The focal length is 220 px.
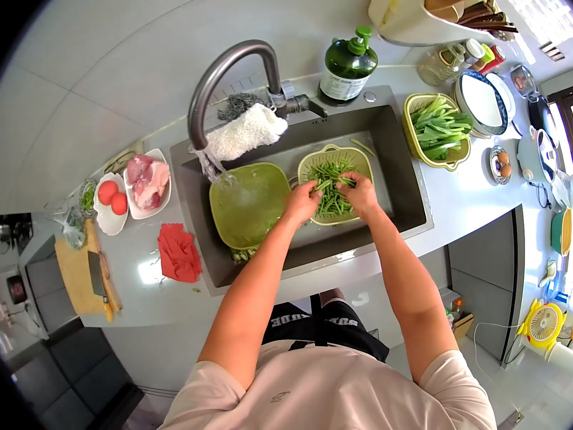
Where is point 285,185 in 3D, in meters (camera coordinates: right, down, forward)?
(-0.003, -0.093, 0.685)

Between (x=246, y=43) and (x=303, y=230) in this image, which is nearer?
(x=246, y=43)

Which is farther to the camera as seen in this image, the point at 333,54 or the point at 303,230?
the point at 303,230

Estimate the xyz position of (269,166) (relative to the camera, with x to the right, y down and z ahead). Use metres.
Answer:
(-0.053, -0.147, 0.656)

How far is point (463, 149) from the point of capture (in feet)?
1.48

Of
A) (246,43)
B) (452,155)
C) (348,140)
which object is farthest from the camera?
(348,140)

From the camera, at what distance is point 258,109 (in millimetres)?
390

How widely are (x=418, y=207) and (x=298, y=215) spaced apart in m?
0.36

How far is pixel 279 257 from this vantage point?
0.43 meters

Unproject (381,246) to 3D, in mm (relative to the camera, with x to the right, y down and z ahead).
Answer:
(197, 65, 422)

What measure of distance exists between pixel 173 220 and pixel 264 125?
37.0 centimetres

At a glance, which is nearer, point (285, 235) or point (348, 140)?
point (285, 235)

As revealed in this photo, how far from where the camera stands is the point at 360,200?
47.9cm

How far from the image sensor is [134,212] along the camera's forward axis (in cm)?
50.5

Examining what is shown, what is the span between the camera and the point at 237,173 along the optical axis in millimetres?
662

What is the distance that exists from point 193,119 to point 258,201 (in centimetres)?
46.3

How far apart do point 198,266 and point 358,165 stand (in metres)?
0.59

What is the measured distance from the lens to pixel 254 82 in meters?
0.42

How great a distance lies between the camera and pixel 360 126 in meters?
0.73

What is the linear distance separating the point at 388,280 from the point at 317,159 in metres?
0.44

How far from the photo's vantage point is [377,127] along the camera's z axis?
661 mm

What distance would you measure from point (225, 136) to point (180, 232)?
1.009ft

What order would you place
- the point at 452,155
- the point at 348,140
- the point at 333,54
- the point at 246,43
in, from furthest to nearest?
the point at 348,140
the point at 452,155
the point at 333,54
the point at 246,43
